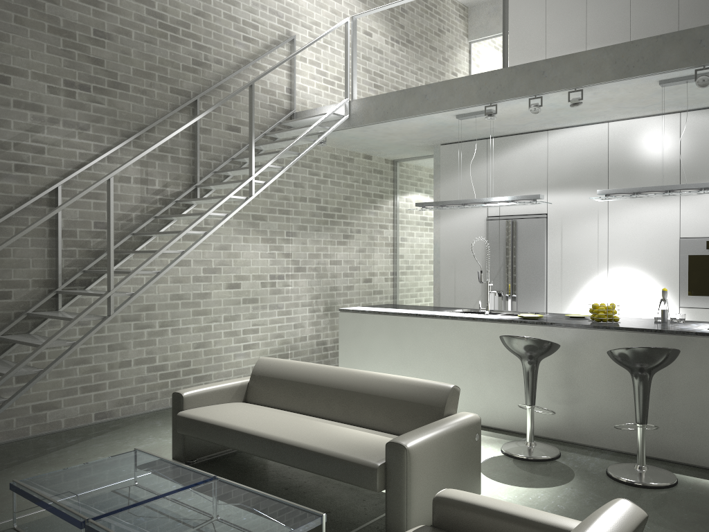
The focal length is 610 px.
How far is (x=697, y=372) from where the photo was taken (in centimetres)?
441

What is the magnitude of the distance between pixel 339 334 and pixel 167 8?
12.3 ft

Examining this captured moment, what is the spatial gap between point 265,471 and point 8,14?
418 centimetres

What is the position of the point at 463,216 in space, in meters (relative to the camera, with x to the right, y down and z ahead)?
(1.37, -0.62, 7.74)

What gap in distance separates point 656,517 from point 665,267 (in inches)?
133

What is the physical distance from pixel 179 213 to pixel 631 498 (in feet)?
15.4

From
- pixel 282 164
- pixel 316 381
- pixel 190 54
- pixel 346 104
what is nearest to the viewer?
pixel 316 381

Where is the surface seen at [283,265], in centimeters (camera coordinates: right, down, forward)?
(-86, 0, 744)

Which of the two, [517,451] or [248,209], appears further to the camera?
[248,209]

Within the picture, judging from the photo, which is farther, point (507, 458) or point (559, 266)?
point (559, 266)

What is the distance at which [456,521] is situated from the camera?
243cm

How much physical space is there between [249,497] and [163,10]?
495cm

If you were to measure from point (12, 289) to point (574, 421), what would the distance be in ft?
15.5

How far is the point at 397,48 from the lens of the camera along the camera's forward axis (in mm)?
9272

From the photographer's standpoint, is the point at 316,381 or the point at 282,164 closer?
the point at 316,381

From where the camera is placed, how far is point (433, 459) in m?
3.36

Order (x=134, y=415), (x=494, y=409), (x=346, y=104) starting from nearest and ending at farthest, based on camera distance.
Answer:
(x=494, y=409), (x=134, y=415), (x=346, y=104)

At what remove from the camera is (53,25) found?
529 cm

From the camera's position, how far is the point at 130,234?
5.79m

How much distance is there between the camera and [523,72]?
565 centimetres

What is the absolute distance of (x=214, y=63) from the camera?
663 centimetres

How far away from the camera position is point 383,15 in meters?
8.99

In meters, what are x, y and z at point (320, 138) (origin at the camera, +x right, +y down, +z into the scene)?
(-0.36, -1.36, 6.58)
